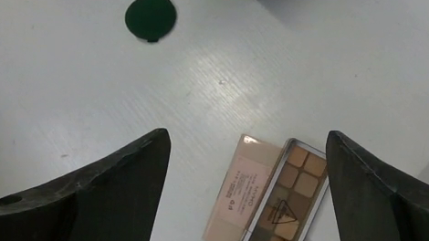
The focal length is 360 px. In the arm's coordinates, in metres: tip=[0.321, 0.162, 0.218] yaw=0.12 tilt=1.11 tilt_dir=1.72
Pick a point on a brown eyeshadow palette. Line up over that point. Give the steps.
Brown eyeshadow palette: pixel (293, 192)
Going straight down, the gripper lands at: (265, 162)
Gap right in the image ≈ 0.025 m
Gap up in the image ≈ -0.027 m
Image right, in the arm's axes = (cos(yaw), sin(yaw)) = (cos(0.12), sin(0.12)) = (0.993, 0.120)
Image up, in the arm's axes = (-sin(yaw), cos(yaw)) = (-0.120, 0.993)
Move = gap right · image right + gap up · image up = 0.025 · (0.993, 0.120) + (-0.027) · (-0.120, 0.993) = (0.028, -0.024) m
Goal = tip + move = (0.321, 0.162) + (0.028, -0.024) = (0.349, 0.138) m
Distance to move = √(0.028² + (-0.024)²) = 0.037 m
Lined up before the move (within 0.02 m)? 0.037 ≥ 0.02, so no
